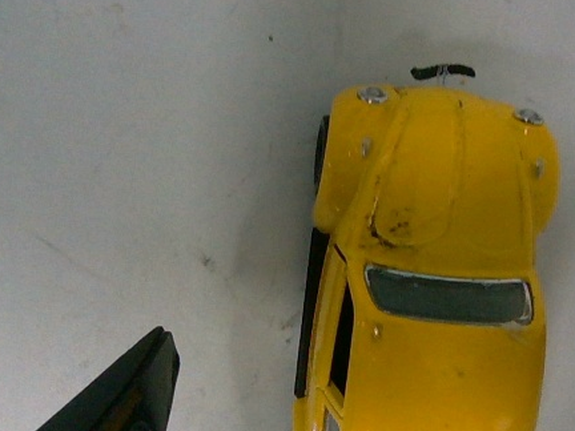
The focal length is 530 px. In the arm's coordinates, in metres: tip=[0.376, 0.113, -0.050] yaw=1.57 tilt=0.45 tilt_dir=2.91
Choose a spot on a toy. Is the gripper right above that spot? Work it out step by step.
Toy: at (419, 382)
Going straight down, the gripper lands at: (365, 331)
Offset right in the image ≈ 0.005 m
Offset up in the image ≈ -0.002 m
Image right, in the arm's axes = (cos(yaw), sin(yaw)) = (cos(1.57), sin(1.57)) = (0.001, 1.000)
Image up, in the arm's axes = (-sin(yaw), cos(yaw)) = (-1.000, 0.001)
Move = offset right × image right + offset up × image up = 0.005 × (0.001, 1.000) + (-0.002) × (-1.000, 0.001) = (0.002, 0.005) m
Target = tip + move = (0.376, 0.113) + (0.002, 0.005) = (0.378, 0.118) m
Length of the move = √(0.002² + 0.005²) = 0.005 m
Lined up (within 0.02 m)? 0.005 < 0.02, so yes
